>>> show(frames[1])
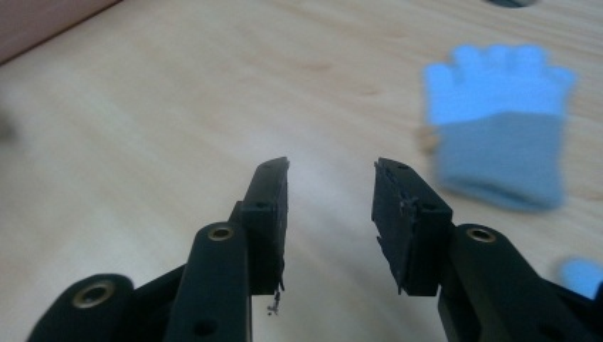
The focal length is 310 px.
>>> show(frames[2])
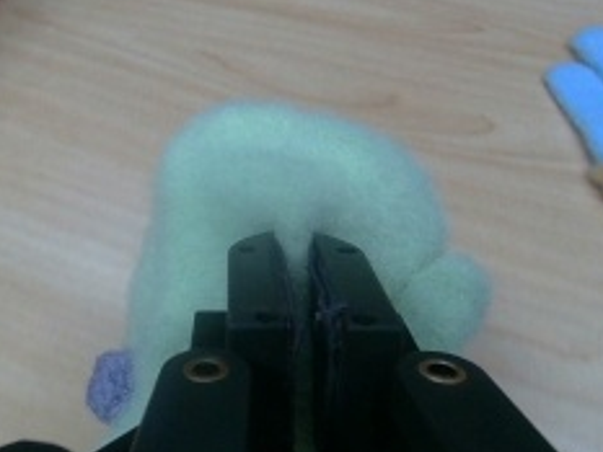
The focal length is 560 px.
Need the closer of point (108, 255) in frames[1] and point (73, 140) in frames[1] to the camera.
point (108, 255) in frames[1]
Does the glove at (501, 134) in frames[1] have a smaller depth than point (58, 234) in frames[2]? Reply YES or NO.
YES
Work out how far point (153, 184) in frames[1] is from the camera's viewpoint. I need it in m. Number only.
0.184
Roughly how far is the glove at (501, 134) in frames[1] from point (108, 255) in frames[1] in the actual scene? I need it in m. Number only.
0.220
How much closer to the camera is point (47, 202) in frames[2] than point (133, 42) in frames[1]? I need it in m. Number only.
0.041
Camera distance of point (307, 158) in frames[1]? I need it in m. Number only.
0.185
